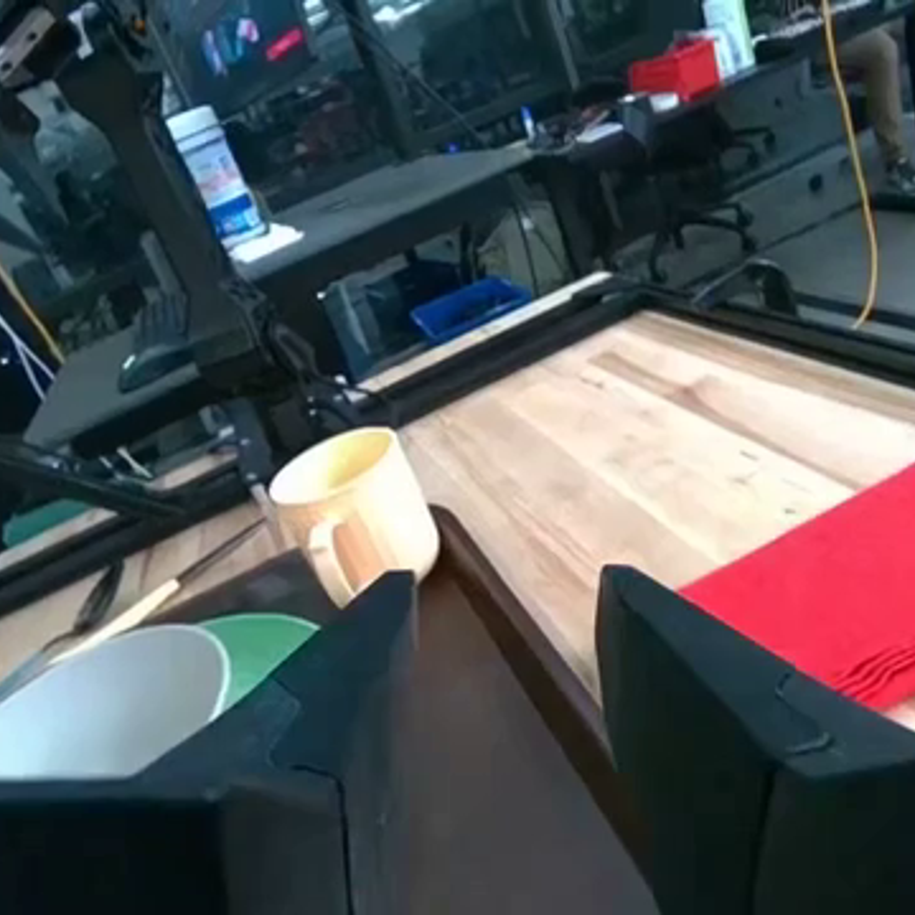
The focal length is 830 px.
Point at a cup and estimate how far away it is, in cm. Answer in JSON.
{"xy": [344, 494], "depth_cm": 47.5}
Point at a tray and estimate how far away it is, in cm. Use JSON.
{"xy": [514, 837], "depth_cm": 33.3}
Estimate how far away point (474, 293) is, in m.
3.692
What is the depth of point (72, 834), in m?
0.035
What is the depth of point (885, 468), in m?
0.452
